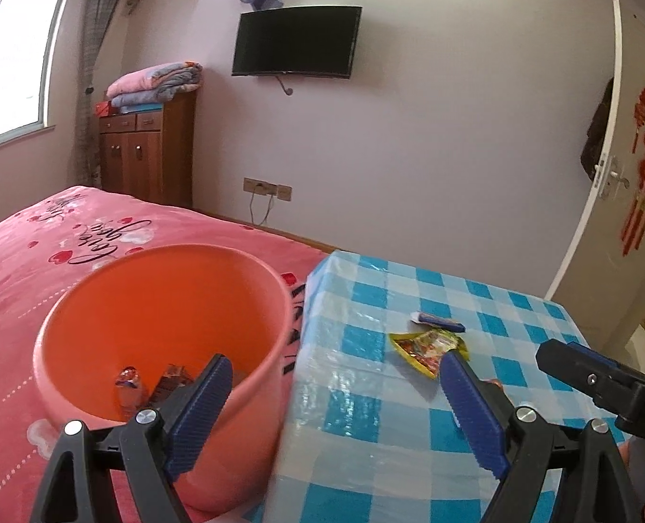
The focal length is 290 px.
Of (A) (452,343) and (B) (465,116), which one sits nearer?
(A) (452,343)

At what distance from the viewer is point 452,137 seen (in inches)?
49.65

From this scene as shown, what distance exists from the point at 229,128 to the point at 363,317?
5.611 ft

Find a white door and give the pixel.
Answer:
(643, 158)

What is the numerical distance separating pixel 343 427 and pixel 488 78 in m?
1.550

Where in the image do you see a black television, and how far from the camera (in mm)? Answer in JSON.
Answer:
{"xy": [295, 42], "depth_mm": 1221}

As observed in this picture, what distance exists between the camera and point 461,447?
234 mm

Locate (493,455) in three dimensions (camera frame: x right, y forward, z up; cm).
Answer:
(4.8, 5.7, -5.4)

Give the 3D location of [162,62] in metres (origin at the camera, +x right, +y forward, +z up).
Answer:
(-1.246, 1.592, 1.551)

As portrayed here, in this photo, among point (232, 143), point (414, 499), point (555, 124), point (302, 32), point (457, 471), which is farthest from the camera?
point (232, 143)

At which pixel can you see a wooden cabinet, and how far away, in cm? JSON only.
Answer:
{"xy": [148, 148], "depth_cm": 158.4}

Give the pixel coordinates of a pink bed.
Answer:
[18,271]

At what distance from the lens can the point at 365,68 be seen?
1.250 metres

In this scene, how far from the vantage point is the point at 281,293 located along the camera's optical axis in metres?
0.224

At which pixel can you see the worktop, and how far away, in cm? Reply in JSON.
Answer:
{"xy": [387, 442], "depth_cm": 23.9}

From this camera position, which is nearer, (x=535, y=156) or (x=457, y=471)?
(x=457, y=471)

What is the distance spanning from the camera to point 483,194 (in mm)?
1321

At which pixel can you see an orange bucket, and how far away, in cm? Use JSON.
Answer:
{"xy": [103, 300], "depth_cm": 22.4}

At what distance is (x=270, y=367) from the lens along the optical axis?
0.157 metres

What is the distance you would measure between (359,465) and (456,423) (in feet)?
0.405

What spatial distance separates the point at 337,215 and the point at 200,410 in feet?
5.380

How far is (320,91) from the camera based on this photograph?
138.9 centimetres

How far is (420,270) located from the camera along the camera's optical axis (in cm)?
55.6
